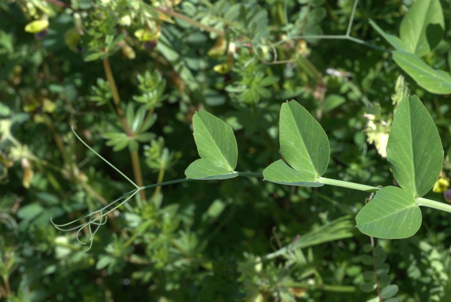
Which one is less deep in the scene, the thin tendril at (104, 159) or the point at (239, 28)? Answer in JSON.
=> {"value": "thin tendril at (104, 159)"}
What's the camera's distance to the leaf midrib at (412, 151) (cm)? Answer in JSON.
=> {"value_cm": 28.2}
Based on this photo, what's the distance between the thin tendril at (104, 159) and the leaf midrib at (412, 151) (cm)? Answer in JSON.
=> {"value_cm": 12.2}
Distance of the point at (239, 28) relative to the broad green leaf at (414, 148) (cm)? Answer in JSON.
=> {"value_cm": 15.3}
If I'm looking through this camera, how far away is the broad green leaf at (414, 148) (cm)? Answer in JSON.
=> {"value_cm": 28.1}
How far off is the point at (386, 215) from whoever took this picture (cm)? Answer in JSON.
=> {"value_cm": 27.2}
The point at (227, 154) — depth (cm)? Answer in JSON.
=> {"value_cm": 29.3}
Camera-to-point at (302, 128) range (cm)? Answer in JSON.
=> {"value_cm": 29.1}
